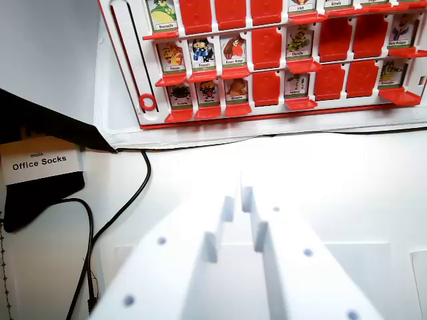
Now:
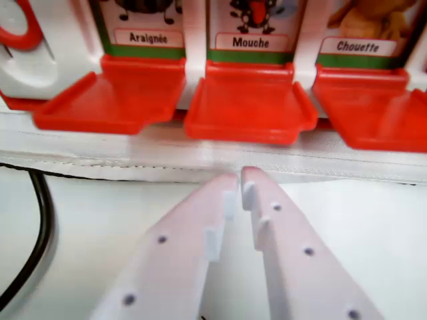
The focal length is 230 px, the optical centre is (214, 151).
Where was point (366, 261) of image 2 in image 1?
[263, 165]
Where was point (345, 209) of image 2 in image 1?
[253, 148]
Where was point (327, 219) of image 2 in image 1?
[248, 153]
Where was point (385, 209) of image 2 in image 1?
[267, 146]
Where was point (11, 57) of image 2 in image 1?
[145, 112]
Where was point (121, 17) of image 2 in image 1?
[175, 99]
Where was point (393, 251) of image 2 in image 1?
[273, 160]
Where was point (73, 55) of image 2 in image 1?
[163, 109]
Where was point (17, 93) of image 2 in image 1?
[145, 123]
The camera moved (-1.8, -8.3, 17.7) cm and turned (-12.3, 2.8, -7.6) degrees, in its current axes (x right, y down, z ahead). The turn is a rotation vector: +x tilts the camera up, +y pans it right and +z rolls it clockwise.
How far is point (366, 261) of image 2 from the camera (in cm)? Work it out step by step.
In image 1: (263, 165)
Lens distortion: small
Corrected for the turn = (263, 165) rotated by (12.3, -2.8, 7.6) degrees = (253, 121)
Shift in y = 121 - 261 = -140 px
Pixels from centre = 121 - 151 = -30 px
Depth = (focal length · move down - pixels from centre · move ahead) / shift = (230 · (-8.3) - (-30) · 17.7) / (-140) = (-1909 - (-531)) / (-140) = -1378 / (-140) = 9.8 cm
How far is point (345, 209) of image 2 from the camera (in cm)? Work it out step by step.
In image 1: (253, 148)
Lens distortion: small
Corrected for the turn = (253, 148) rotated by (12.3, -2.8, 7.6) degrees = (246, 103)
Shift in y = 103 - 209 = -106 px
Pixels from centre = 103 - 151 = -48 px
Depth = (focal length · move down - pixels from centre · move ahead) / shift = (230 · (-8.3) - (-48) · 17.7) / (-106) = (-1909 - (-849.6)) / (-106) = -1059.4 / (-106) = 10.0 cm
